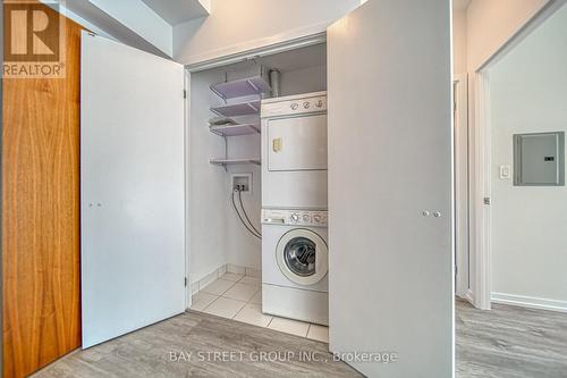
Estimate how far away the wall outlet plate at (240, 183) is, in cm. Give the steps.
Endpoints: (231, 183), (251, 183)
Real span ~ 26.8 cm
Span in pixels = 251 - 231 = 20 px
Focal length ~ 200 px
Distance = focal length * real span / span in pixels = 200 * 26.8 / 20 = 268.0 cm
